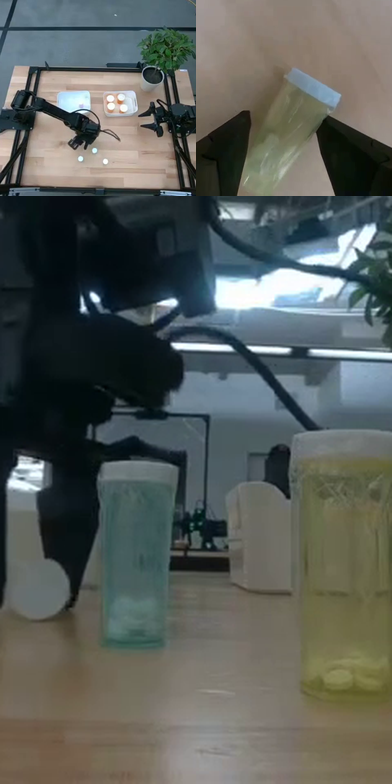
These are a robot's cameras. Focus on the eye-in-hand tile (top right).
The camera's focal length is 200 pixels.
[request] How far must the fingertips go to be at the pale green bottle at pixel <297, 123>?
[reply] 1.1 centimeters
